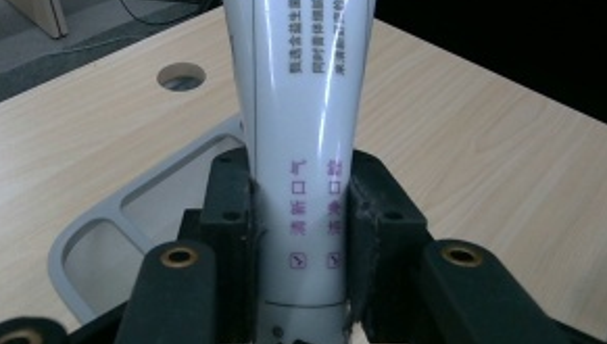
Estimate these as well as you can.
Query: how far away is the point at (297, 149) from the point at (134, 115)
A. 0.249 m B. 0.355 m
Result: B
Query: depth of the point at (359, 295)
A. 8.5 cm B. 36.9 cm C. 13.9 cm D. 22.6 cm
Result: A
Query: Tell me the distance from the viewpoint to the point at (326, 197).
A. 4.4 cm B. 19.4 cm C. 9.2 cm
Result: C
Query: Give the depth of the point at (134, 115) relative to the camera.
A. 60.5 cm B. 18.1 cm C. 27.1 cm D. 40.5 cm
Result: D
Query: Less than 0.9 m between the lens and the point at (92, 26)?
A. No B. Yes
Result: A
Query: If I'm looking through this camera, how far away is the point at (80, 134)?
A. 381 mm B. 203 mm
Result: A
